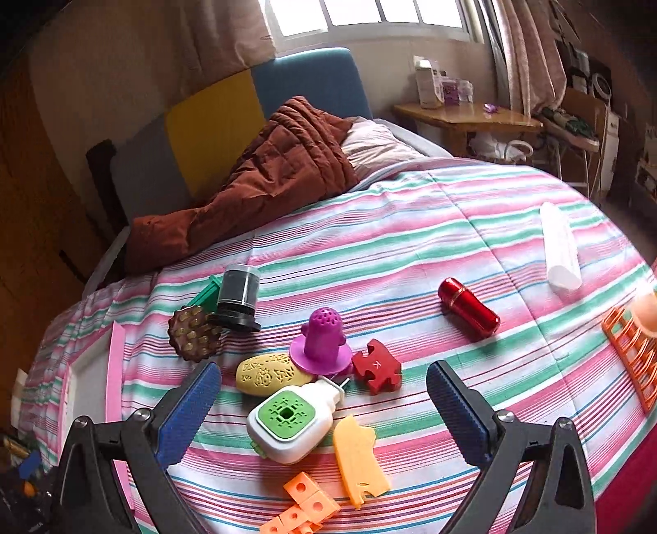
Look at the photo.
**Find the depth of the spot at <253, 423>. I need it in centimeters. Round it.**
Estimated at 16 cm.

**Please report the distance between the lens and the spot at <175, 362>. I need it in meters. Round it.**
0.27 m or so.

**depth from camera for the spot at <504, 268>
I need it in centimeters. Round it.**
About 24 cm from the camera.

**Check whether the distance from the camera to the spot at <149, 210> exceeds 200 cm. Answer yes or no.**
no

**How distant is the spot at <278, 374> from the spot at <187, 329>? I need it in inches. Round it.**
About 5 in apart.

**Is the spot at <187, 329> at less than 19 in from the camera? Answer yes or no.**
yes

